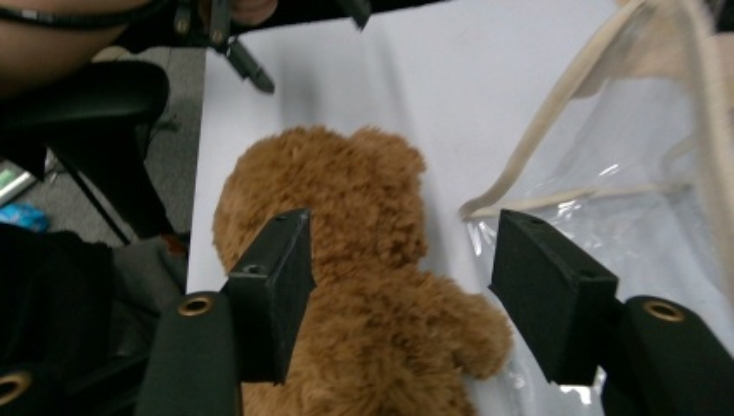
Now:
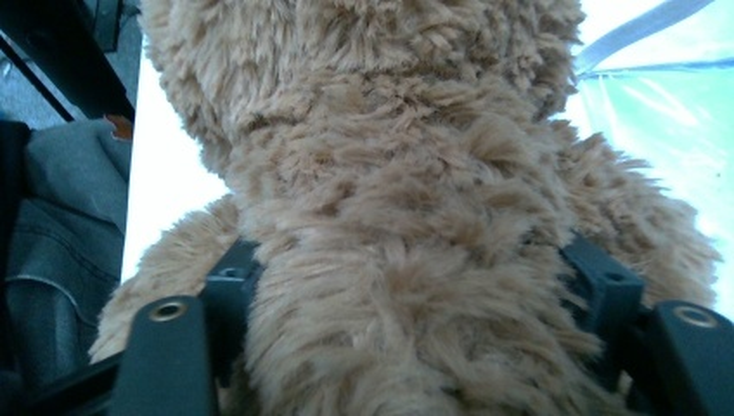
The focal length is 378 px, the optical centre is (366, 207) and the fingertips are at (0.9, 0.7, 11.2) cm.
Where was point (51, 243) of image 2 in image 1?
[132, 330]
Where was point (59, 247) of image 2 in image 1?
[137, 333]
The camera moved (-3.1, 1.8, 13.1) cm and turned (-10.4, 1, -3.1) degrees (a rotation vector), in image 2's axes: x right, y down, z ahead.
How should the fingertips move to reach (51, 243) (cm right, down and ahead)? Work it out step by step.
Match in image 1: (132, 330)
Lens distortion: small
Corrected for the turn = (132, 330) rotated by (10.4, -1, 3.1) degrees = (128, 246)
Parallax in x = 128 − 51 = 77 px
Pixels from centre = 128 − 366 = -238 px
Depth = (focal length × move right − pixels from centre × move ahead) / parallax = (378 × (-3.1) − (-238) × 13.1) / 77 = (-1171.8 − (-3117.8)) / 77 = 1946 / 77 = 25.3 cm
Right of the camera ≈ -21.4 cm
Down from the camera ≈ 2.4 cm
From the fingertips = (right, down, depth) − fingertips = (-21.4, 2.4, 25.3) − (0.9, 0.7, 11.2) = (-22.3, 1.7, 14.1) cm
Would closing now pinch that exact spot? no
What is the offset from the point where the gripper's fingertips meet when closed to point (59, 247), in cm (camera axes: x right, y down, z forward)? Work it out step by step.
Match in image 1: (137, 333)
Lens distortion: small
Corrected for the turn = (137, 333) rotated by (10.4, -1, 3.1) degrees = (133, 249)
Parallax in x = 133 − 59 = 74 px
Pixels from centre = 133 − 366 = -233 px
Depth = (focal length × move right − pixels from centre × move ahead) / parallax = (378 × (-3.1) − (-233) × 13.1) / 74 = (-1171.8 − (-3052.3)) / 74 = 1880.5 / 74 = 25.4 cm
Right of the camera ≈ -20.9 cm
Down from the camera ≈ 2.7 cm
From the fingertips = (right, down, depth) − fingertips = (-20.9, 2.7, 25.4) − (0.9, 0.7, 11.2) = (-21.8, 2.0, 14.2) cm
Would closing now pinch that exact spot? no
